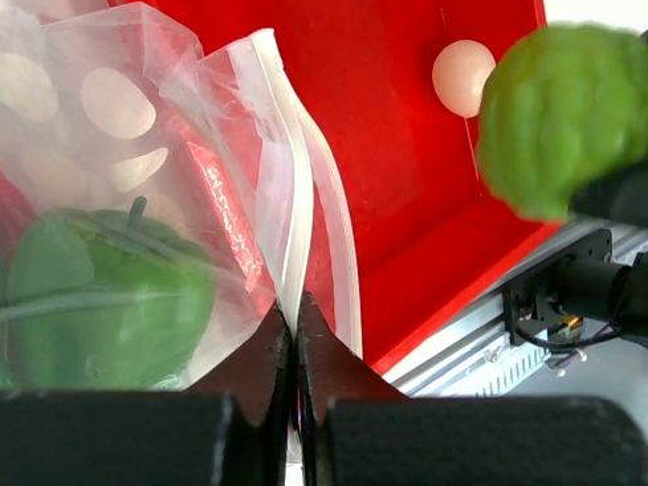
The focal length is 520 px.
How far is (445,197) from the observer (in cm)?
43.6

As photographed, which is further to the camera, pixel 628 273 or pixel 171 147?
pixel 628 273

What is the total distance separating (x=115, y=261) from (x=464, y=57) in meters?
0.286

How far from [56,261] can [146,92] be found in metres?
0.098

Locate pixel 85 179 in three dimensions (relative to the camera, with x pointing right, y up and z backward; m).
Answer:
(-0.124, 0.033, -0.264)

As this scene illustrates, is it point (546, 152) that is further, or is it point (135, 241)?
point (135, 241)

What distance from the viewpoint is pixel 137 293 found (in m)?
0.241

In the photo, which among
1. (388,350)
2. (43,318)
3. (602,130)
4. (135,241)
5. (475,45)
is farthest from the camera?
(475,45)

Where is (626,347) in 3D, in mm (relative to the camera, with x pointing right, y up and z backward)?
(400, -138, -706)

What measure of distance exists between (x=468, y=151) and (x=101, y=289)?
32.1cm

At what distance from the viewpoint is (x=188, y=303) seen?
9.74 inches

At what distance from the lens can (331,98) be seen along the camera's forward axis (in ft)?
1.172

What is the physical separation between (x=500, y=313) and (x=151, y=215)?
1.209ft

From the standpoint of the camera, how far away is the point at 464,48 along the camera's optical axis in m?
0.388

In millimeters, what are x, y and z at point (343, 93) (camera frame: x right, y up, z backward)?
(13, 104, -363)

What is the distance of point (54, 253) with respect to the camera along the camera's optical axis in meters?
0.240

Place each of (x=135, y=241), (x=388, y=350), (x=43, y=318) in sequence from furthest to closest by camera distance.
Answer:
(x=388, y=350), (x=135, y=241), (x=43, y=318)

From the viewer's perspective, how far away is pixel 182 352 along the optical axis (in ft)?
0.809

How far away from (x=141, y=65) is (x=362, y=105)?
16.5cm

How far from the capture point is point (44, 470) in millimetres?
32

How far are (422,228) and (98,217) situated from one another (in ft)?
0.823

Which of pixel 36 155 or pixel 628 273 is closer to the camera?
pixel 36 155

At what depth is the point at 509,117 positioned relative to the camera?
0.565 feet
